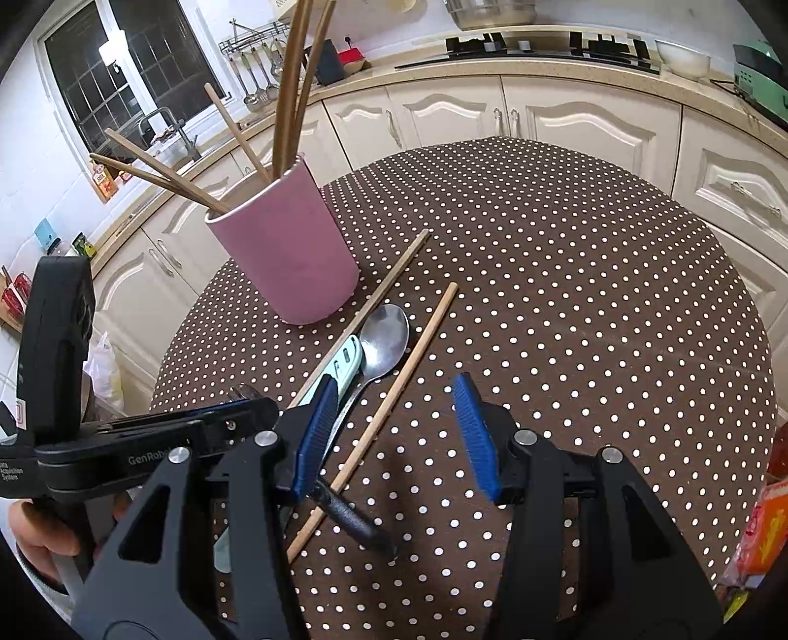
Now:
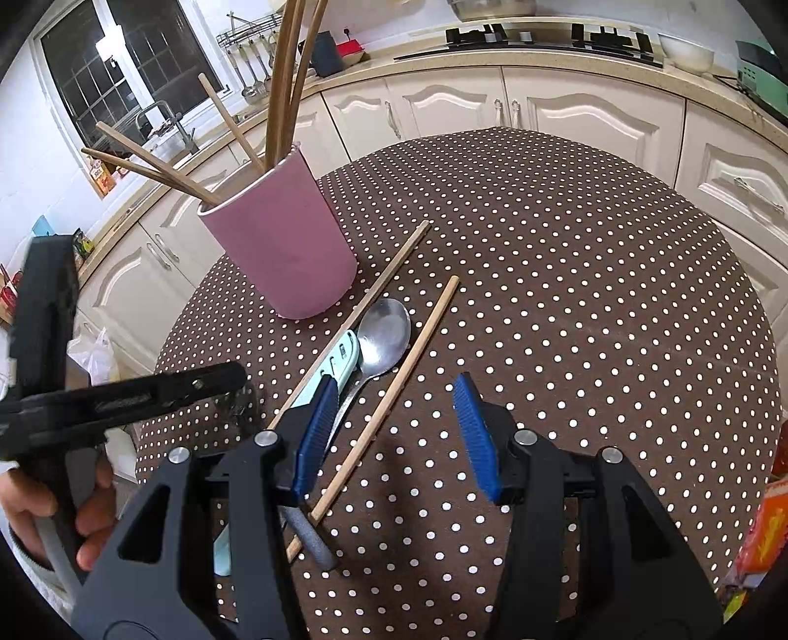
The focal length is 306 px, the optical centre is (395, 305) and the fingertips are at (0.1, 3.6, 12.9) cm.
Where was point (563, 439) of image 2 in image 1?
[557, 438]
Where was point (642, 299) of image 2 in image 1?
[635, 303]
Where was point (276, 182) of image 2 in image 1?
[282, 192]
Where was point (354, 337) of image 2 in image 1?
[357, 341]
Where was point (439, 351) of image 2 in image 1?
[438, 355]
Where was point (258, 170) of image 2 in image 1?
[263, 178]
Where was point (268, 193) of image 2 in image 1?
[274, 202]
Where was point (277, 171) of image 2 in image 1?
[282, 181]
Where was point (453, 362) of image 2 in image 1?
[451, 365]
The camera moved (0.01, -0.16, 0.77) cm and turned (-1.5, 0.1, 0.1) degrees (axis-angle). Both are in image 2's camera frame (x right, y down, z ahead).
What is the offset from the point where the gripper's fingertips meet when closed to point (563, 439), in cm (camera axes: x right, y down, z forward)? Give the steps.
Match in image 1: (557, 438)
Lens distortion: too large to triangulate
Depth ≈ 12.0 cm
Right of the camera ≈ 8.0 cm
Down from the camera ≈ 6.4 cm
Offset = (right, down, depth) − fingertips = (8.0, 6.4, 12.0) − (0.1, 3.6, 12.9) = (7.9, 2.8, -0.9) cm
Would closing now pinch that exact spot? no
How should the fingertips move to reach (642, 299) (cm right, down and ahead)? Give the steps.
Match in image 1: (635, 303)
Lens distortion: too large to triangulate
Depth ≈ 14.5 cm
Right of the camera ≈ 15.4 cm
Down from the camera ≈ -0.4 cm
Offset = (right, down, depth) − fingertips = (15.4, -0.4, 14.5) − (0.1, 3.6, 12.9) = (15.3, -4.0, 1.6) cm
Would closing now pinch that exact spot? no
